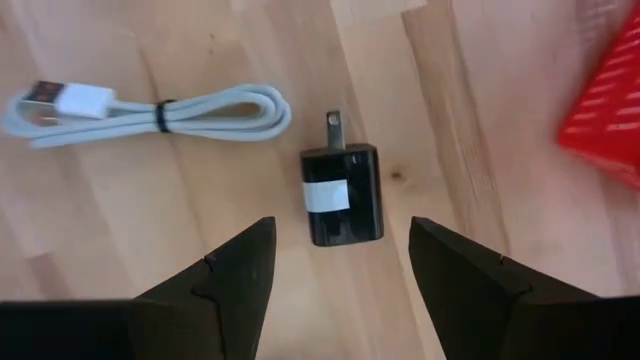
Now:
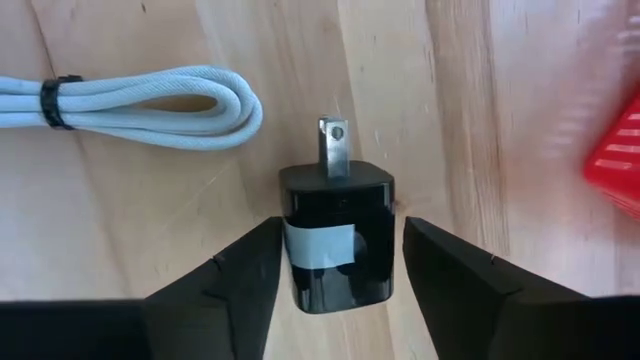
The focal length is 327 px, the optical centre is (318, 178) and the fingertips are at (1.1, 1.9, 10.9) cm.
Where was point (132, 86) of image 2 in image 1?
[206, 101]
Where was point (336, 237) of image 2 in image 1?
[334, 189]
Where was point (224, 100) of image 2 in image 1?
[264, 106]
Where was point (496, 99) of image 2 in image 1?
[471, 88]
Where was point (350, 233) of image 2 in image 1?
[344, 186]
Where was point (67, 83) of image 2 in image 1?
[168, 103]
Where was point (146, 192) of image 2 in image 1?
[216, 174]
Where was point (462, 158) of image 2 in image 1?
[449, 137]
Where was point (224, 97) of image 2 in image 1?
[264, 103]
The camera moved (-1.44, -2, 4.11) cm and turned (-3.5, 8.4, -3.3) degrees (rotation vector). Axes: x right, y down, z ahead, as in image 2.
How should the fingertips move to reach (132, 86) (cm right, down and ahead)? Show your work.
Match in image 1: (206, 101)
Lens distortion: small
With the camera's turn undone = (206, 101) rotated by (3.5, -8.4, 3.3) degrees = (152, 65)
Parallax in y = 65 − 86 = -21 px
Pixels from centre = 65 − 178 = -113 px
Depth = (focal length × move down − pixels from centre × move ahead) ÷ parallax = (327 × (-2) − (-113) × 4.11) ÷ (-21) = (-654 − (-464.43)) ÷ (-21) = -189.57 ÷ (-21) = 9.0 cm
Right of the camera = (x − centre x) × depth ÷ focal length = (132 − 318) × 9.0 ÷ 327 = -5.1 cm
Down from the camera = (y − centre y) × depth ÷ focal length = (86 − 178) × 9.0 ÷ 327 = -2.5 cm
Offset = (right, down, depth) − fingertips = (-5.1, -2.5, 9.0) − (1.1, 1.9, 10.9) = (-6.2, -4.4, -1.9) cm
Between the fingers? no
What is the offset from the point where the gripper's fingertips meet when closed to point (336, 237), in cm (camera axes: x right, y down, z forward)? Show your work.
Match in image 1: (334, 189)
Lens distortion: small
With the camera's turn undone = (334, 189) rotated by (3.5, -8.4, 3.3) degrees = (286, 169)
Parallax in y = 169 − 237 = -68 px
Pixels from centre = 169 − 178 = -9 px
Depth = (focal length × move down − pixels from centre × move ahead) ÷ parallax = (327 × (-2) − (-9) × 4.11) ÷ (-68) = (-654 − (-36.99)) ÷ (-68) = -617.01 ÷ (-68) = 9.1 cm
Right of the camera = (x − centre x) × depth ÷ focal length = (336 − 318) × 9.1 ÷ 327 = 0.5 cm
Down from the camera = (y − centre y) × depth ÷ focal length = (237 − 178) × 9.1 ÷ 327 = 1.6 cm
Offset = (right, down, depth) − fingertips = (0.5, 1.6, 9.1) − (1.1, 1.9, 10.9) = (-0.6, -0.3, -1.8) cm
Between the fingers? yes
